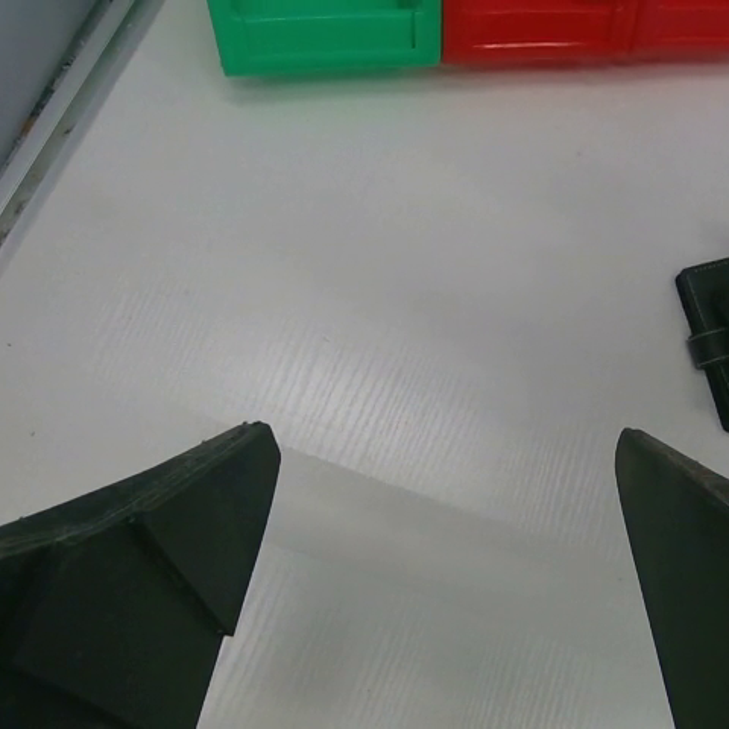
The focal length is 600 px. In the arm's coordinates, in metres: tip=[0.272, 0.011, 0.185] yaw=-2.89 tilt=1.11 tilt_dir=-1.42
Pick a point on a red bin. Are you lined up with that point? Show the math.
Red bin: pixel (623, 28)
Going straight down, the gripper lands at: (377, 463)
Offset right in the picture: about 0.137 m
Offset up in the picture: about 0.261 m
Picture right, in the arm's axes = (cos(yaw), sin(yaw)) = (cos(-2.89), sin(-2.89)) = (-0.969, -0.249)
Picture up, in the arm's axes = (-sin(yaw), cos(yaw)) = (0.249, -0.969)
Move = offset right * picture right + offset up * picture up = 0.137 * (-0.969, -0.249) + 0.261 * (0.249, -0.969) = (-0.068, -0.287) m
Goal = tip + move = (0.272, 0.011) + (-0.068, -0.287) = (0.204, -0.276) m
Distance to move = sqrt((-0.068)^2 + (-0.287)^2) = 0.295 m
Lined up (within 0.02 m)? 0.295 >= 0.02, so no
